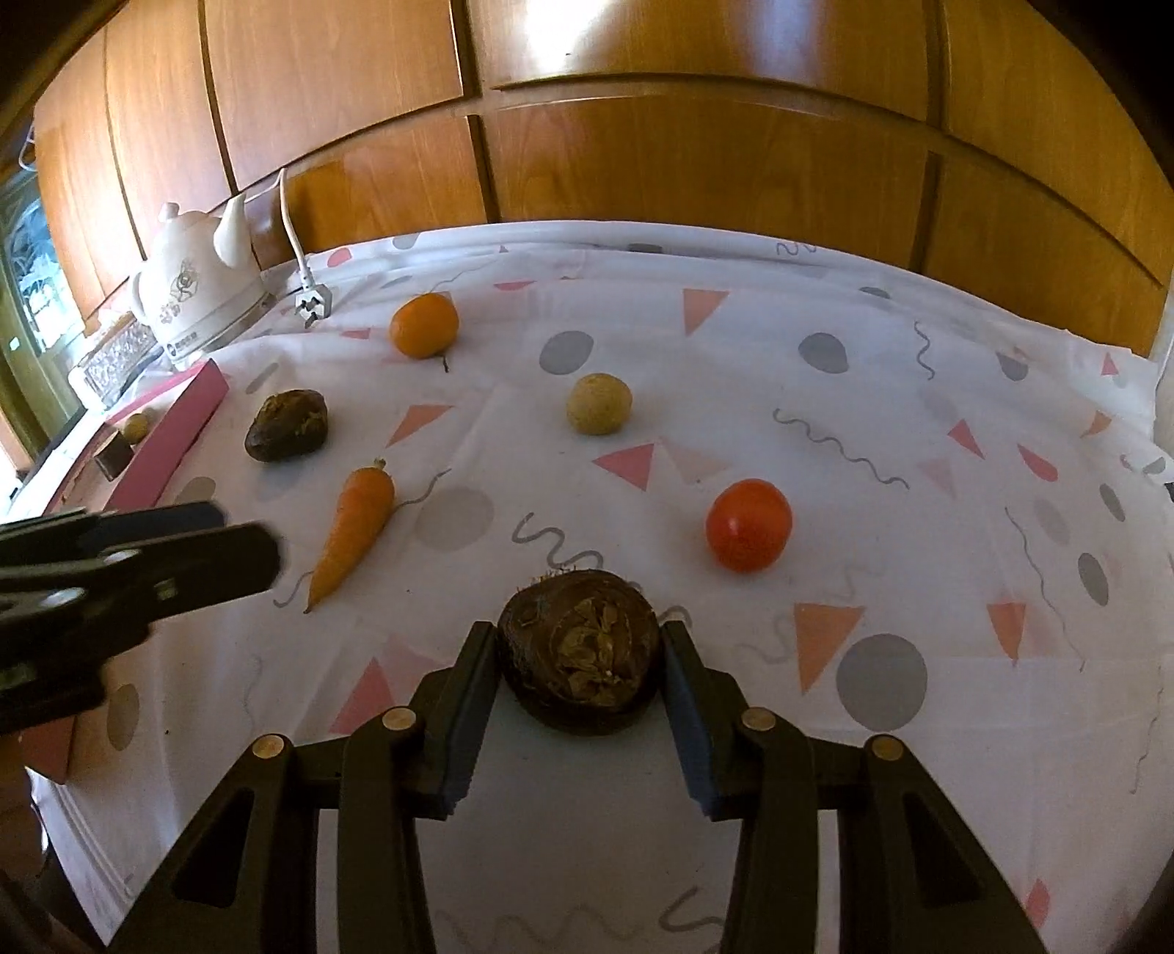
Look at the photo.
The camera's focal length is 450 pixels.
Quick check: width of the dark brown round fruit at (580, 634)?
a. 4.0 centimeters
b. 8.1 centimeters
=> a
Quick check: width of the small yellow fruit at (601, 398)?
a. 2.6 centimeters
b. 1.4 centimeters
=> a
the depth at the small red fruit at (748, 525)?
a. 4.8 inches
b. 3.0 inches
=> a
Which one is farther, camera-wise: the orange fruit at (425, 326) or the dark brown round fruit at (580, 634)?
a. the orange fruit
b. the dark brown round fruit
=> a
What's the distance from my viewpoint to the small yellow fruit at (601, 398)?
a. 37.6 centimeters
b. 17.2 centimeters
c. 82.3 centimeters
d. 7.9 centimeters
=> b
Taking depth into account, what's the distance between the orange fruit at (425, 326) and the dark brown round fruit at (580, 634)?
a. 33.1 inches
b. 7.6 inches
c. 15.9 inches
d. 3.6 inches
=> b
